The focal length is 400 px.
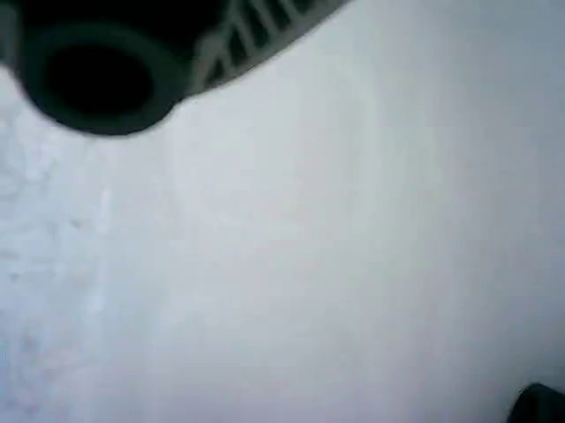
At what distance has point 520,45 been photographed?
0.200 meters

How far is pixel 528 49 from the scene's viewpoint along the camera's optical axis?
200 mm

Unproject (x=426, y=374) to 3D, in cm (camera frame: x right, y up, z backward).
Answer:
(9.8, -11.1, -26.5)

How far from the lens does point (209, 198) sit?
230 millimetres

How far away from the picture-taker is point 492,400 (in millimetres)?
270

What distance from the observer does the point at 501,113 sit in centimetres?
21.0

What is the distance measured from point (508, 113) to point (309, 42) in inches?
4.34

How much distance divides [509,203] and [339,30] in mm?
134

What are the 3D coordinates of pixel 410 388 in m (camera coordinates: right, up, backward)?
(0.089, -0.122, -0.268)

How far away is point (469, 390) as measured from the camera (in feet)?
0.879

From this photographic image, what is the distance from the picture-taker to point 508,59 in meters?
0.202

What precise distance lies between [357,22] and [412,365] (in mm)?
211

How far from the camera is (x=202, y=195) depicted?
22.9 cm

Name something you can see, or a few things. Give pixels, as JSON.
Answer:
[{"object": "black sleeve", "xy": [98, 84]}]
